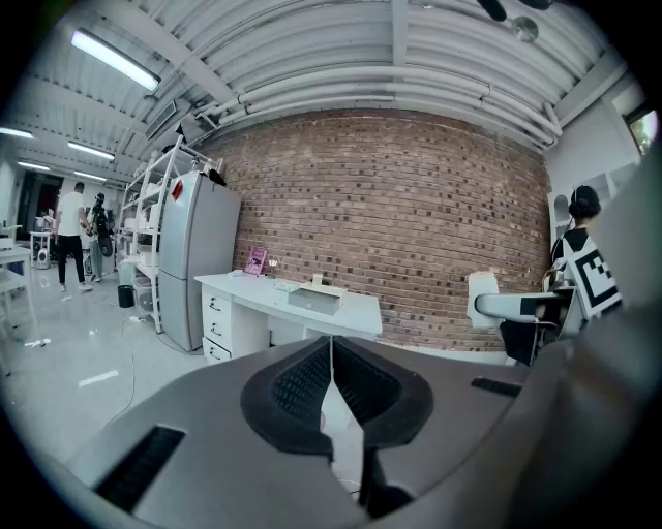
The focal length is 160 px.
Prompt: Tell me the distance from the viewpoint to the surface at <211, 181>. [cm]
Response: 100.6 cm

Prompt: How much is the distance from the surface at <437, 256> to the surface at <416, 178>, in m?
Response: 0.661 m

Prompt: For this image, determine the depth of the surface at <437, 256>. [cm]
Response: 107.7 cm

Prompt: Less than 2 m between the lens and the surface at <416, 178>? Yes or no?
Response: yes

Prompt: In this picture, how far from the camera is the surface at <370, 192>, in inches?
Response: 46.5 in

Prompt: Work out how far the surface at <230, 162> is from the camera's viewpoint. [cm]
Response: 153.2 cm

